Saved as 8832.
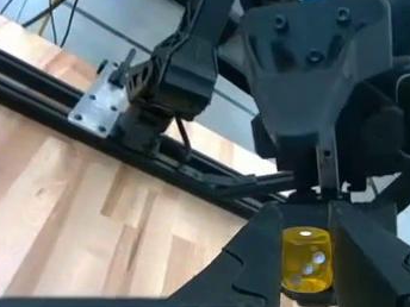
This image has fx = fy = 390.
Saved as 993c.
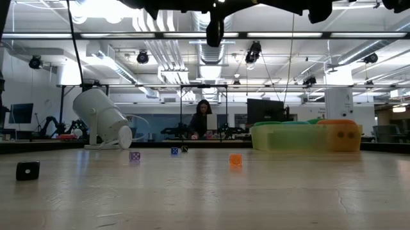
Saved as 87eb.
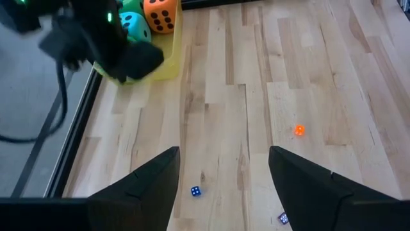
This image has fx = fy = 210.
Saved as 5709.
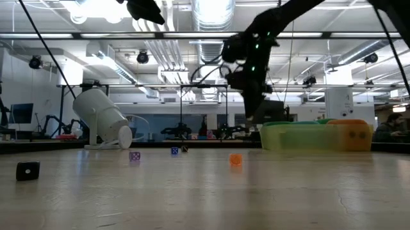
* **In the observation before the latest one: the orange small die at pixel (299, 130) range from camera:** 37.1 cm
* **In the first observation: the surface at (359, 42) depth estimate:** 13.3 cm
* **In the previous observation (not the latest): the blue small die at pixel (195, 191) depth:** 35.0 cm
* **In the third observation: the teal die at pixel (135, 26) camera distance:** 47.9 cm
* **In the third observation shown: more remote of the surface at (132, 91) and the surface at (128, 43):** the surface at (132, 91)
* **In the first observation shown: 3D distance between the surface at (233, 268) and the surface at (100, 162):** 45.7 cm
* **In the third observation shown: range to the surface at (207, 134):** 40.7 cm
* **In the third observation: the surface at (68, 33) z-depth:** 26.0 cm
